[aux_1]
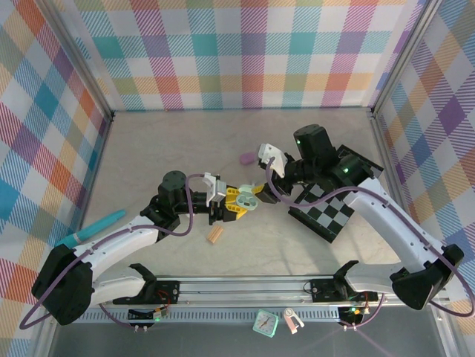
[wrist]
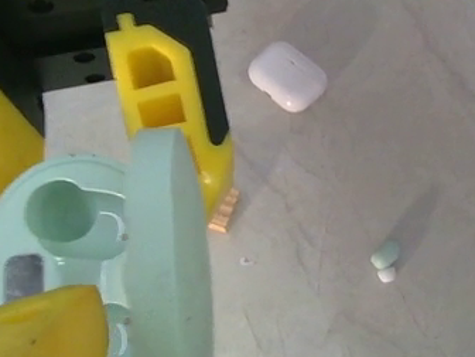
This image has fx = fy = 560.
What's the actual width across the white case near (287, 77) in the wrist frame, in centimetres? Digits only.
5.9
